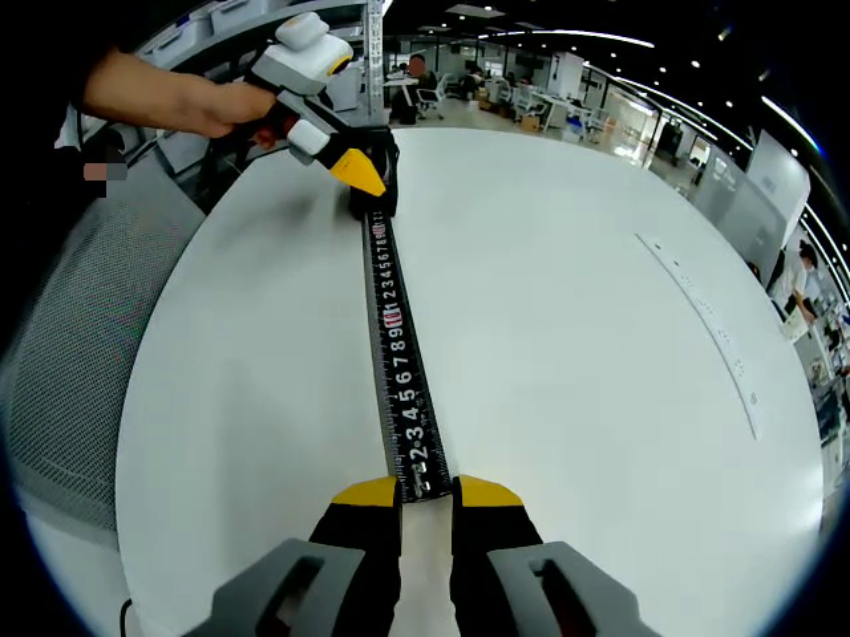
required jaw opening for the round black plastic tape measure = 2.6 cm
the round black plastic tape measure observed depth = 12.7 cm
